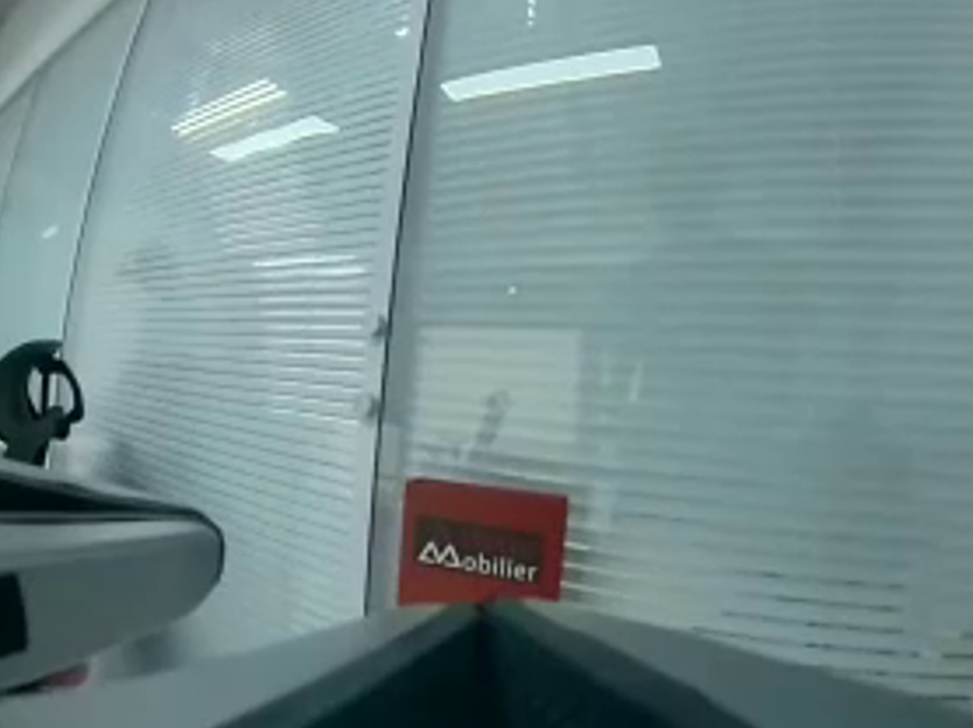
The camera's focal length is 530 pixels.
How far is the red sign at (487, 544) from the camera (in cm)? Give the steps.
Actual size ~ 17.3 cm
Opposite edges: (399, 539), (564, 550)
Size in the image = sqrt((564 - 399)**2 + (550 - 539)**2) = 165 px
Distance = focal length * actual size / size in the image = 530 * 17.3 / 165 = 55.6 cm
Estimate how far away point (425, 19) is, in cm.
74.1
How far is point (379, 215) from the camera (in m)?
0.722
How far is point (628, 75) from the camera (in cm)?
58.4
